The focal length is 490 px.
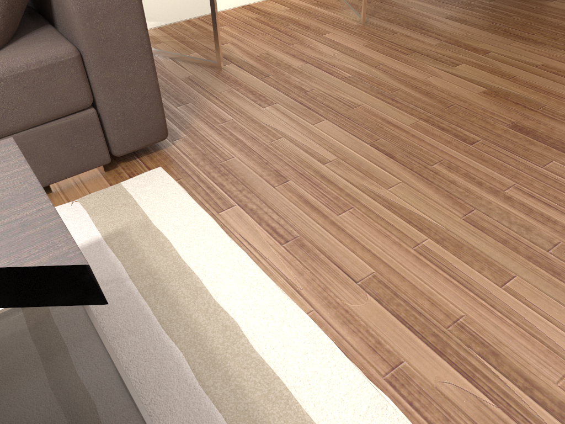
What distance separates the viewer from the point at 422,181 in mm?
1960

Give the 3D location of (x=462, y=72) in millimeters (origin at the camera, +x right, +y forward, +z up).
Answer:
(998, 2719, 774)

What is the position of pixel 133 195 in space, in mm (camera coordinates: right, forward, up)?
(-590, 1934, 67)

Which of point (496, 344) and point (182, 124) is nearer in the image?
point (496, 344)

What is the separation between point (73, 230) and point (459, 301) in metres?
1.35

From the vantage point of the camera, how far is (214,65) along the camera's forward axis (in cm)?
284

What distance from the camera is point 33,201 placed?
101 cm

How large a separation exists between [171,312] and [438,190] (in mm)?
1112

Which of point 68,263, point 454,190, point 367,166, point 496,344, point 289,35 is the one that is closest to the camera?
point 68,263

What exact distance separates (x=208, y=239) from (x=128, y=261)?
277mm

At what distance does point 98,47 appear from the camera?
5.76 ft

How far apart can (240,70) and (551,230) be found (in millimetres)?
1835

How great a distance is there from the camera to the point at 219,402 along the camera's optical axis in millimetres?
1250

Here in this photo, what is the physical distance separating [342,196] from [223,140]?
659 millimetres

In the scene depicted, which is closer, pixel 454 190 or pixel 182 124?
pixel 454 190

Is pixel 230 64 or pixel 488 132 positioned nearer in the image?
pixel 488 132

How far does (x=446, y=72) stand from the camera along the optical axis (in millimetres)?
2730

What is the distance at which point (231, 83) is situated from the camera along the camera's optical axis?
269 cm

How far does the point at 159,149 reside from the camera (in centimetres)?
219

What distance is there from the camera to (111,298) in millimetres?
1527

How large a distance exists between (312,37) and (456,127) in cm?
133

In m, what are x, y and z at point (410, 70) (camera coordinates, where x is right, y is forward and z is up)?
(0.72, 2.75, 0.79)

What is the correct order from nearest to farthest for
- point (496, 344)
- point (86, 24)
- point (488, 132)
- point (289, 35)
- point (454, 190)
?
point (496, 344) → point (86, 24) → point (454, 190) → point (488, 132) → point (289, 35)
